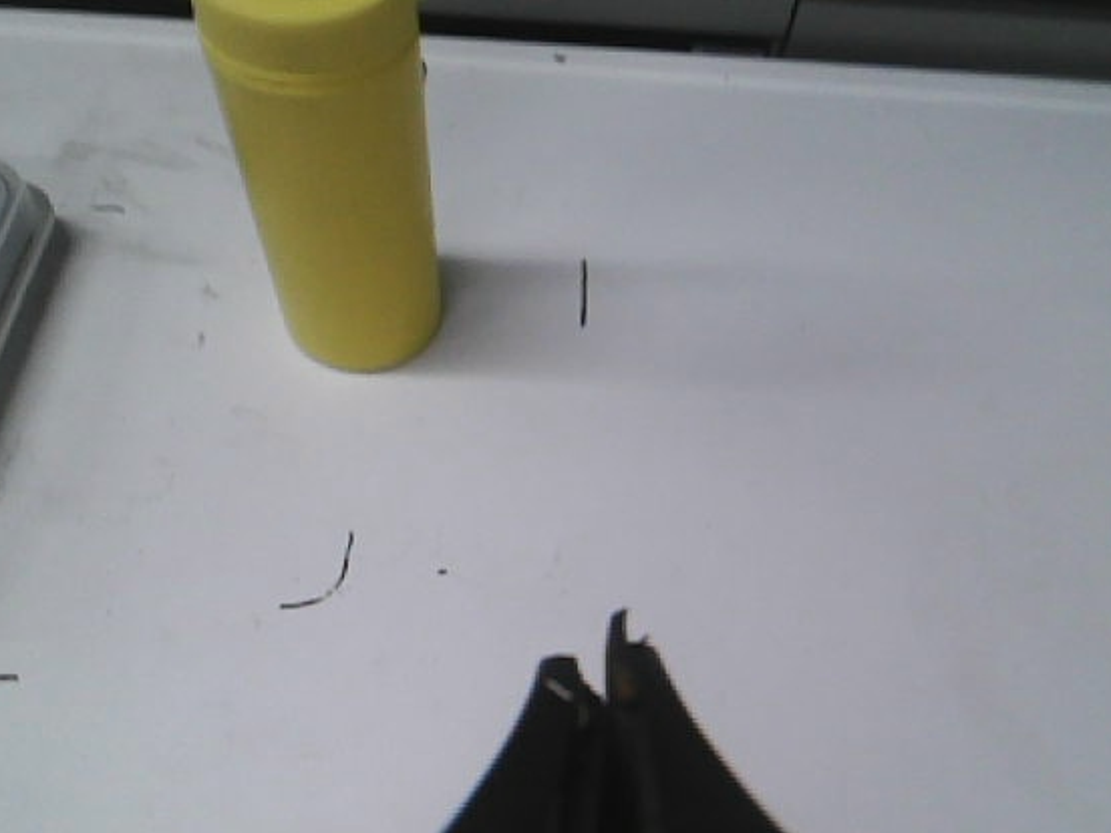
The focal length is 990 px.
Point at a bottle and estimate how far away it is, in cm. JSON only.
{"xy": [319, 79], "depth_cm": 27.5}
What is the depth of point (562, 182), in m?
0.462
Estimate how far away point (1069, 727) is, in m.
0.341
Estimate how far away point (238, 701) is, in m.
0.327
